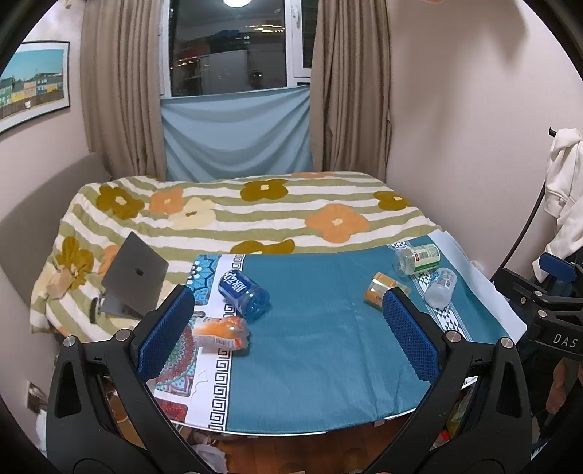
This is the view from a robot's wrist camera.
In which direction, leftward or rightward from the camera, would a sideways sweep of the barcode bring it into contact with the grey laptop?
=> leftward
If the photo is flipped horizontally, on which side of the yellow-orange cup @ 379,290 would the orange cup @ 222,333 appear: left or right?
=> right
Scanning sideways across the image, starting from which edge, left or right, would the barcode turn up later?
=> left
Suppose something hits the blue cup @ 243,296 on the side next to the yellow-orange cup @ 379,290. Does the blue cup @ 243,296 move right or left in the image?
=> left
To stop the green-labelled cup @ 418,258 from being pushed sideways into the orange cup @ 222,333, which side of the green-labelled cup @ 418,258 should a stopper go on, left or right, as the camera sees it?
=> left
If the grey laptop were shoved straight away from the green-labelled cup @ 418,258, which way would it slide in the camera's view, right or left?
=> left
